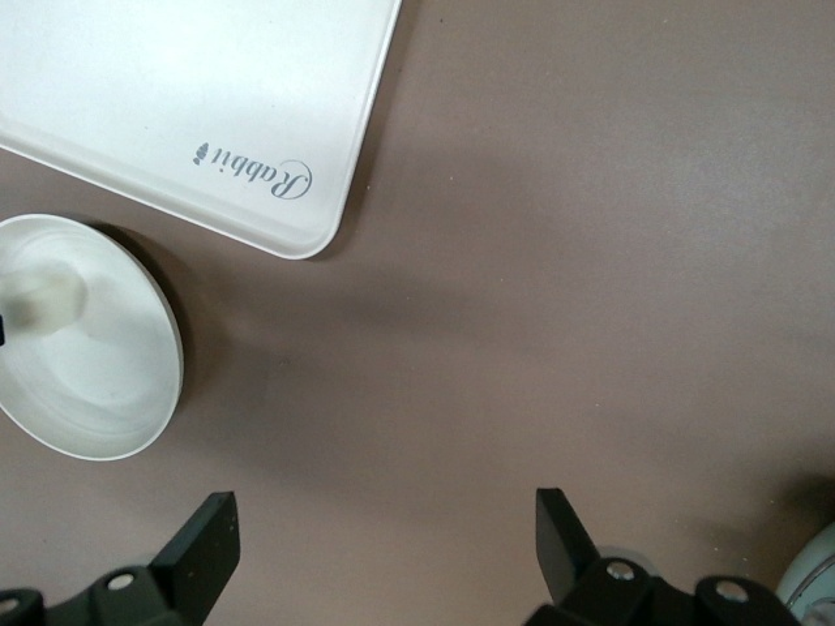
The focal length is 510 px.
Question: Within the frame, could more equal-width items be lined up side by side to the right of the tray seen at (213, 111) than to its left?
Answer: Yes.

Question: Compared with panning right, does panning the camera left carry more or less chance of the tray seen at (213, 111) blocking the middle of the view?
Answer: More.

Question: If something struck the plate seen at (91, 352) on its left as seen in the photo, would the plate seen at (91, 352) move toward the middle or the edge of the frame?
Answer: The middle.

Question: If the plate seen at (91, 352) were pushed a little toward the right edge of the frame, would it get farther from the centre?
Answer: No.

